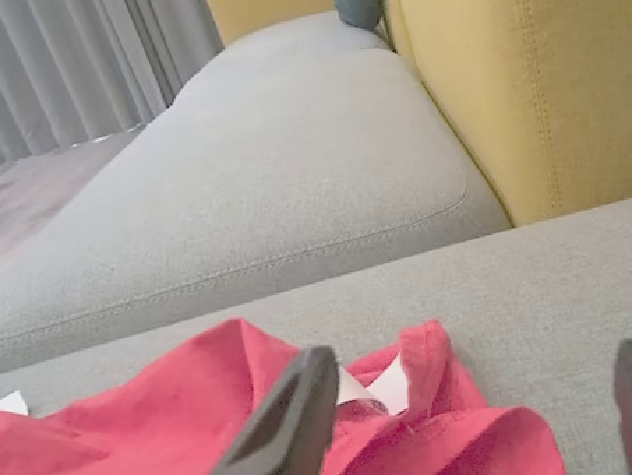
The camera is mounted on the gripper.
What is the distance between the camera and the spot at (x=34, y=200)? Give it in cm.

294.9 centimeters, roughly.

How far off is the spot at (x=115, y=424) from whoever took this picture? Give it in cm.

Close to 29.0 centimeters.

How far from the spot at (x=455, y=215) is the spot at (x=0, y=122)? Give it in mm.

I'd say 3761 millimeters.

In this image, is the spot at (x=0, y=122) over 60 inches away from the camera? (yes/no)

yes

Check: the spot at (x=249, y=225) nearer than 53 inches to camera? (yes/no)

yes

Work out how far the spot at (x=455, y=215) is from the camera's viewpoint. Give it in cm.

65.0 centimeters.

